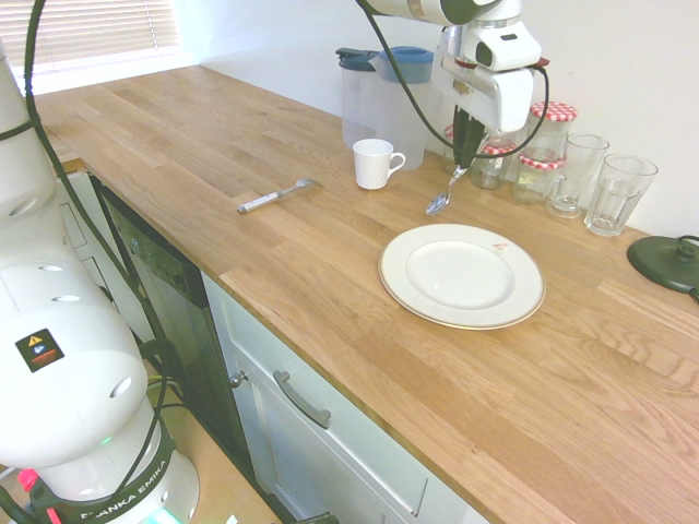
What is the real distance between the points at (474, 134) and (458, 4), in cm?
22.2
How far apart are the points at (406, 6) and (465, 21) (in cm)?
6.8
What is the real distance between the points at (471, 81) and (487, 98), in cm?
4.7
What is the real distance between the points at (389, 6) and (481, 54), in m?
0.125
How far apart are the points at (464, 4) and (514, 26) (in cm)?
12.3
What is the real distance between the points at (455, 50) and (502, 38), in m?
0.063
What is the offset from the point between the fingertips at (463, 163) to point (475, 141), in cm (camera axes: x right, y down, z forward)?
0.6, -2.3, -4.4
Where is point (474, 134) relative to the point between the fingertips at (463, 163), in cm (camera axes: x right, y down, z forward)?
0.2, -3.0, -5.5
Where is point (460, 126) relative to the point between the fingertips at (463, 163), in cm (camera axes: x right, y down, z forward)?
-1.6, -4.7, -4.1
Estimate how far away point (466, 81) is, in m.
0.597
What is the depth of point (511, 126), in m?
0.552
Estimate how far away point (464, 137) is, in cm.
65.2
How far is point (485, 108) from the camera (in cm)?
57.1
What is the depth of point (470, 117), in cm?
62.4
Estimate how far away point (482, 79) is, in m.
0.566
